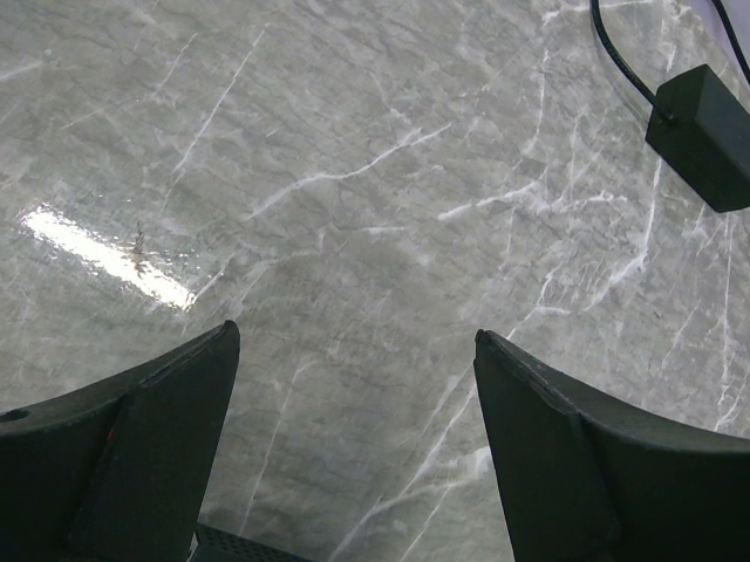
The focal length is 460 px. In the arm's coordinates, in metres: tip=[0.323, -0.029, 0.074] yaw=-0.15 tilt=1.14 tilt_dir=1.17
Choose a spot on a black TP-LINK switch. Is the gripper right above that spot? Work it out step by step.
Black TP-LINK switch: pixel (704, 143)
Where the gripper would land: (292, 346)
Error right in the image ~ 0.288 m
Error up in the image ~ 0.157 m
Image right, in the arm's axes = (cos(yaw), sin(yaw)) = (cos(-0.15), sin(-0.15)) = (0.989, -0.149)
Image up, in the arm's axes = (-sin(yaw), cos(yaw)) = (0.149, 0.989)
Move = error right * image right + error up * image up = 0.288 * (0.989, -0.149) + 0.157 * (0.149, 0.989) = (0.308, 0.112) m
New position = tip + move = (0.323, -0.029) + (0.308, 0.112) = (0.631, 0.083) m
Distance to move = sqrt(0.308**2 + 0.112**2) = 0.328 m
Lined up (within 0.02 m)? 0.328 >= 0.02, so no
